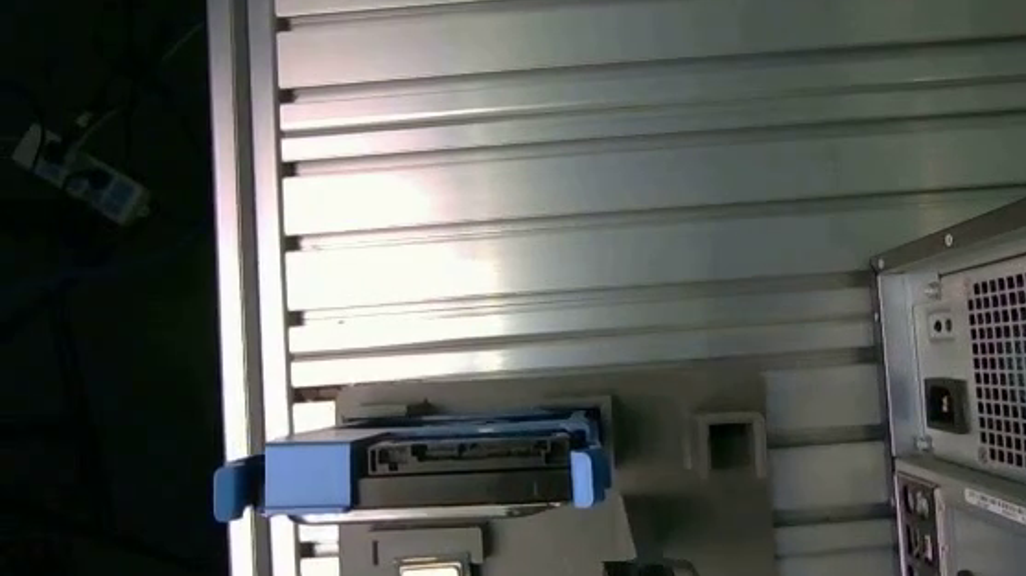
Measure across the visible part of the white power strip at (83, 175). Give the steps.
Actual span ≈ 7.4 cm
Edges: (71, 196), (94, 158)
Span in the image = √((94 − 71)² + (196 − 158)²) = 44 px
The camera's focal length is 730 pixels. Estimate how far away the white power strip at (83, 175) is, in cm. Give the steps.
Depth = focal length × actual span ÷ span in the image = 730 × 7.4 ÷ 44 = 122.8 cm
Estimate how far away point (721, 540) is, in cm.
36.4
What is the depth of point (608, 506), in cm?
36.4
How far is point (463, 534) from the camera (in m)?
0.353
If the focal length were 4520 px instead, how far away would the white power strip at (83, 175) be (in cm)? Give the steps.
Depth = focal length × actual span ÷ span in the image = 4520 × 7.4 ÷ 44 = 760.2 cm
